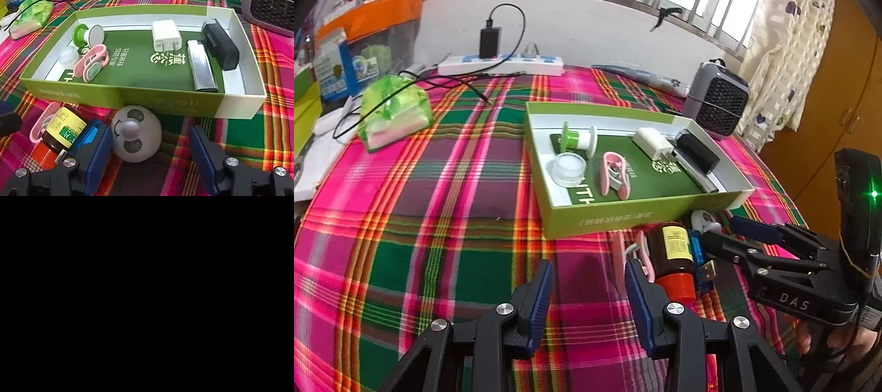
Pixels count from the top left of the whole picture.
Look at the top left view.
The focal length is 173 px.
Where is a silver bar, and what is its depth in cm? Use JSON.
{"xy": [201, 70], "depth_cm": 16.4}
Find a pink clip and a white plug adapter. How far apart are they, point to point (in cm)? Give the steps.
Pink clip: pixel (91, 60), depth ~ 17.8 cm
White plug adapter: pixel (166, 35), depth ~ 19.0 cm
Offset in the image plane ~ 8.8 cm
Depth offset = 19.0 - 17.8 = 1.2 cm
Straight-line distance = sqrt(offset in the image plane**2 + depth offset**2) = sqrt(8.8**2 + 1.2**2) = 8.9 cm
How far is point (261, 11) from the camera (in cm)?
20.0
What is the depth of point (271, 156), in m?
0.109
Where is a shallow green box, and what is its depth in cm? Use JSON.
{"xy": [122, 97], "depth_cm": 13.8}
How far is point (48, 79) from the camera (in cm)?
19.3
